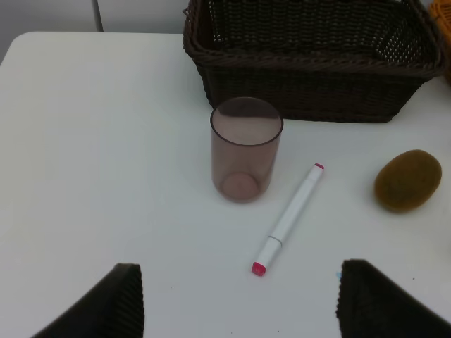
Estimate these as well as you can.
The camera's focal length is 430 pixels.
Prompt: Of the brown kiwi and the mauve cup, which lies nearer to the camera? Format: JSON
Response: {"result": "mauve cup"}

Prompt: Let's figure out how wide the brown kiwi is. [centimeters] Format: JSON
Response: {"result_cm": 7.6}

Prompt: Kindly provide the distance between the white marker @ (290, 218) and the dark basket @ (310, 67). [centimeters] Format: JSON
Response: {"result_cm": 17.1}

